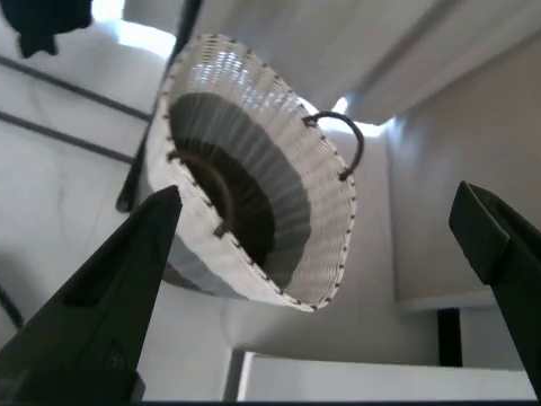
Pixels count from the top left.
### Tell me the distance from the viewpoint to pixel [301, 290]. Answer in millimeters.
689 mm.

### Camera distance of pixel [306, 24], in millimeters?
998 mm.

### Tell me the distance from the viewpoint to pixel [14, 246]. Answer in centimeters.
81.5 cm.

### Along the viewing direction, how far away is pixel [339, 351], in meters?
1.101 m.

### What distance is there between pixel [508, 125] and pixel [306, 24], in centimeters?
67.9 cm.

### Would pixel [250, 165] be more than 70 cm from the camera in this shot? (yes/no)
Yes.

